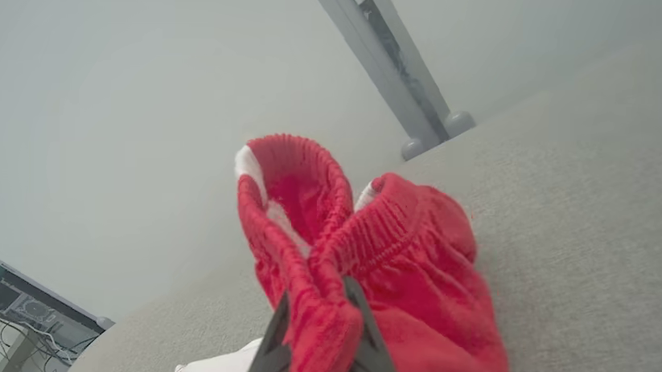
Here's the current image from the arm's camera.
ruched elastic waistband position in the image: (301, 153)
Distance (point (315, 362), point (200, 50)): 0.605 m
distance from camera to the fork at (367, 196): not visible
